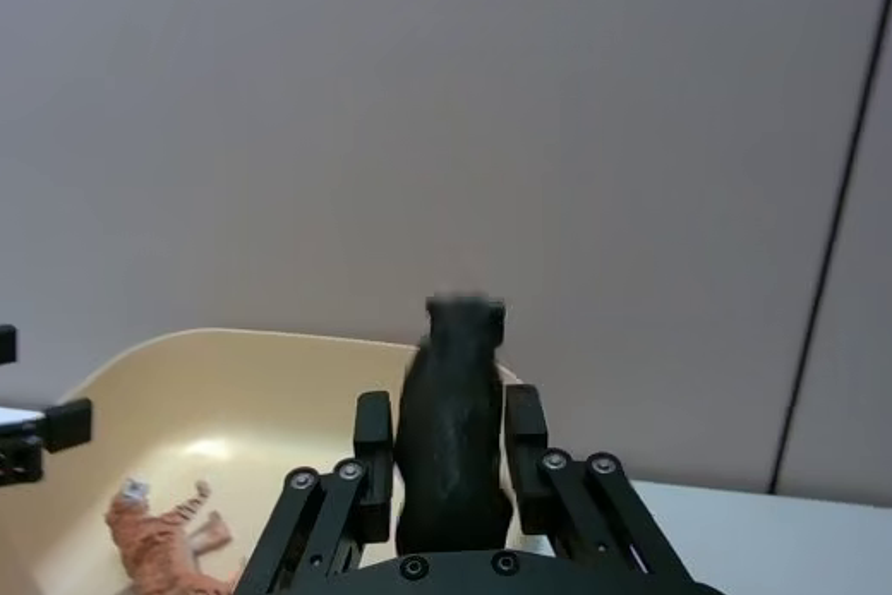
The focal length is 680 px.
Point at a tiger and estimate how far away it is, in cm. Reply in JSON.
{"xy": [177, 594], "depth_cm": 31.2}
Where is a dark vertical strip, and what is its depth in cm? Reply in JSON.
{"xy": [870, 84], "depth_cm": 30.7}
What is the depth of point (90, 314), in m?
0.437
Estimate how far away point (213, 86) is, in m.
0.355
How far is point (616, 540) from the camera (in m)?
0.136
